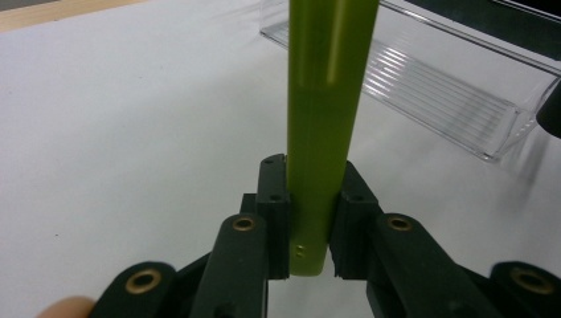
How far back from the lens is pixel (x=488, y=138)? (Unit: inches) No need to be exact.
It's roughly 9in from the lens.
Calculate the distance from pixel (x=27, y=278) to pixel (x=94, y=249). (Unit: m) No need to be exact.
It comes to 0.03m.
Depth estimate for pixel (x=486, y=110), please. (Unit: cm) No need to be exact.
I'd estimate 26cm.
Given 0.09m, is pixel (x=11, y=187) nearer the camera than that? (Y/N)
N
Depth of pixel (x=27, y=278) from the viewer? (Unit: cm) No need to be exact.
It's 13cm away.
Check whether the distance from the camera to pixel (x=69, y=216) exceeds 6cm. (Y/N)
Y
